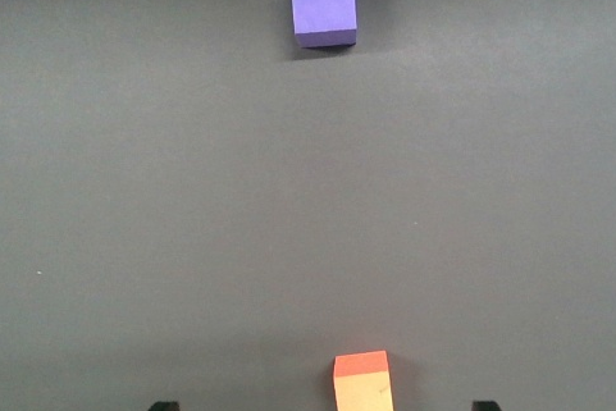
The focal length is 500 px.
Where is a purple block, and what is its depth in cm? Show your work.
Pixel: (324, 8)
Edge pixels: (292, 9), (355, 4)
Size in pixels = sqrt((355 - 292)^2 + (9 - 4)^2) = 63 px
True size ≈ 6.1 cm
Distance from the camera = focal length * true size / size in pixels = 500 * 6.1 / 63 = 48.4 cm
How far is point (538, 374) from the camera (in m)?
0.598
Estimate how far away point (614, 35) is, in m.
0.538
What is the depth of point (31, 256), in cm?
58.2
